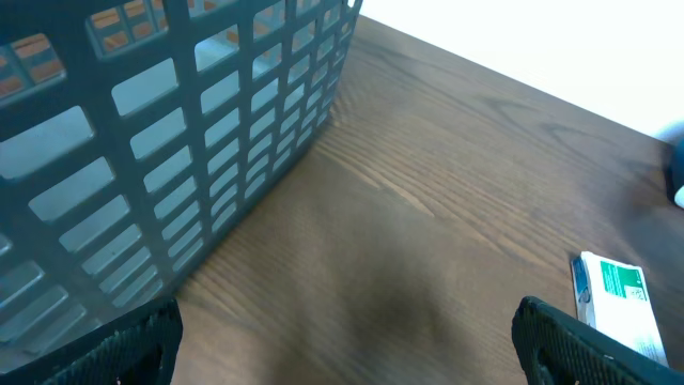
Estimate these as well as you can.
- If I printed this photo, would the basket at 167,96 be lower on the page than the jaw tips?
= no
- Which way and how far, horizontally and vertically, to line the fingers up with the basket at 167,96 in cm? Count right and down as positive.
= -6.7, -4.7
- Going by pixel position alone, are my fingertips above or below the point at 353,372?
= above
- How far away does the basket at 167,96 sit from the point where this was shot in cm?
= 13.2
